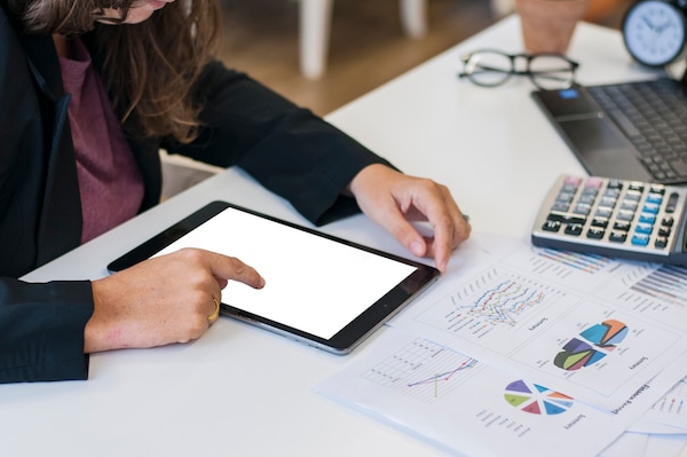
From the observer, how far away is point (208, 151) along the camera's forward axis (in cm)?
125

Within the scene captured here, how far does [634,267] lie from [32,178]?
648 millimetres

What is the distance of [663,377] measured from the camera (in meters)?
0.79

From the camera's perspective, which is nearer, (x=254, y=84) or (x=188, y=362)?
(x=188, y=362)

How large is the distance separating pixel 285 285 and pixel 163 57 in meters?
0.44

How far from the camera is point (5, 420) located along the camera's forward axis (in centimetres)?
75

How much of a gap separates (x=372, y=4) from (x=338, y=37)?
401mm

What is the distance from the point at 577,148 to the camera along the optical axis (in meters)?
1.21

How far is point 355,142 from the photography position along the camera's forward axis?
3.77 feet

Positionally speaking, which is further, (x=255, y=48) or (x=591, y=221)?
(x=255, y=48)

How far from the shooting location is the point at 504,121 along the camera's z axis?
1.30 metres

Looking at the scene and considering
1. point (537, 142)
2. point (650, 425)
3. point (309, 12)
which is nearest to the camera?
point (650, 425)

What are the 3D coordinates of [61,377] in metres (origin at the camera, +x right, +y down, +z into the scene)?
(-0.24, 0.13, 0.79)

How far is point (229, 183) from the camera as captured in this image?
1.14 metres

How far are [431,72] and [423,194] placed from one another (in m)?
0.49

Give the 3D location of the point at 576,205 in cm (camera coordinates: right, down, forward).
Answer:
(26, -3, 104)

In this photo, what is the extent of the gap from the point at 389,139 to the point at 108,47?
0.39 m

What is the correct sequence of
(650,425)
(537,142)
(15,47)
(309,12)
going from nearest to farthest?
(650,425)
(15,47)
(537,142)
(309,12)

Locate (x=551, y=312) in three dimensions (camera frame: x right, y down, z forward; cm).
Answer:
(20, 8, 88)

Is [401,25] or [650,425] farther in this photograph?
[401,25]

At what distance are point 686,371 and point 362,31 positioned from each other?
281 centimetres

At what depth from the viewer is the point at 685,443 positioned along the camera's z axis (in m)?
0.73

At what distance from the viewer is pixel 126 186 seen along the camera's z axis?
123 centimetres
